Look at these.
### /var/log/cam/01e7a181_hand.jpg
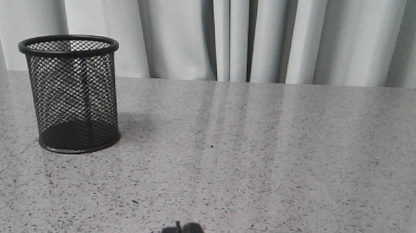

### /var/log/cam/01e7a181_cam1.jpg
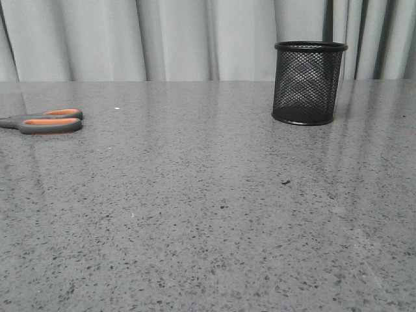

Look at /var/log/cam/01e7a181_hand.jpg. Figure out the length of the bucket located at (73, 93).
about 122 mm

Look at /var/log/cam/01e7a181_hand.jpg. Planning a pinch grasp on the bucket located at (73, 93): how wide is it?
about 74 mm

